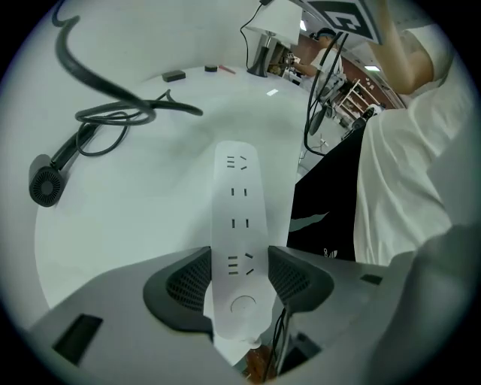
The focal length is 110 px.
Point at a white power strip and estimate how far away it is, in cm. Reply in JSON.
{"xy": [243, 290], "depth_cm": 8.4}
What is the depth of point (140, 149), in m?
0.133
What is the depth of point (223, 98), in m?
0.220
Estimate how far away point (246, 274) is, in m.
0.091
